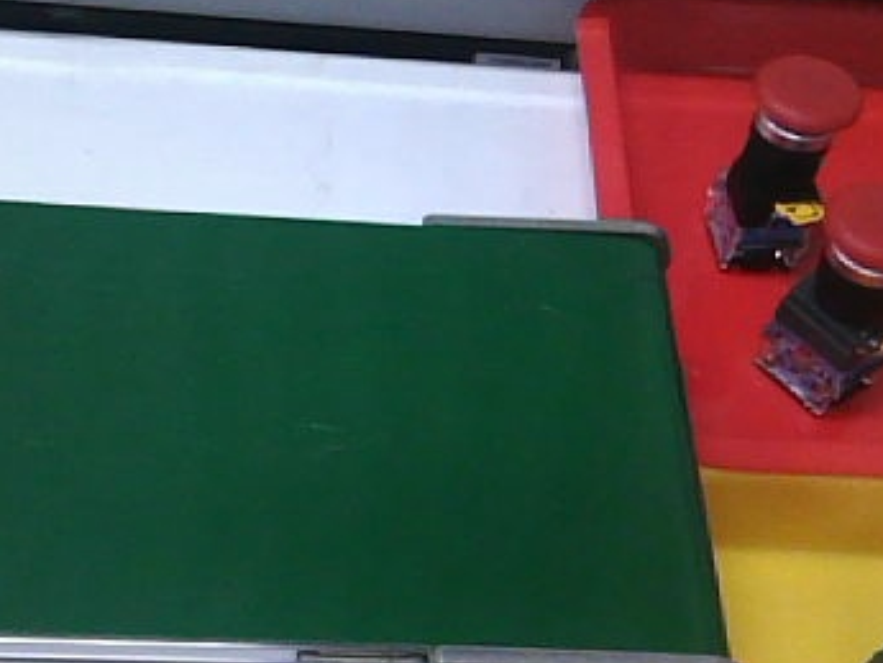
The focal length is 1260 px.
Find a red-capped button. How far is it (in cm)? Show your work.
Position in the image: (807, 95)
Endpoints: (756, 95), (861, 95)
Size in the image = 861 - 756 = 105 px
Real size: about 3.6 cm
Depth = focal length * real size / size in the image = 1260 * 3.6 / 105 = 43.2 cm
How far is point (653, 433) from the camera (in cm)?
35.8
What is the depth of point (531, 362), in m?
0.37
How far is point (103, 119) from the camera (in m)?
0.52
